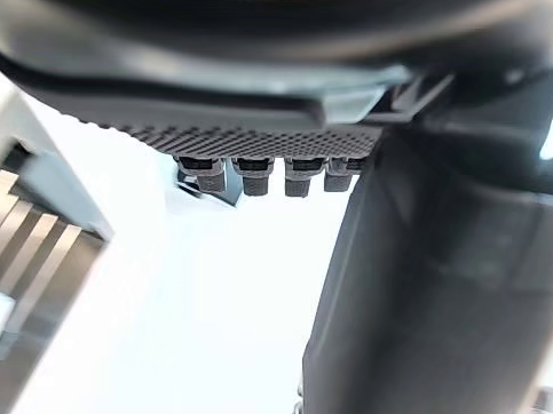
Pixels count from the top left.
* **less depth (pixel (292, 146) vs pixel (546, 161)):** pixel (546, 161)
* **pixel (303, 398) vs pixel (441, 413) nearer camera:** pixel (441, 413)
* **pixel (188, 112) camera range (cm):** 5.9
* **pixel (503, 164) distance to camera (cm):** 4.7
* **distance pixel (503, 164) to pixel (188, 112) (cm):** 4.8
* **pixel (334, 409) distance from viewpoint (cm):** 6.2
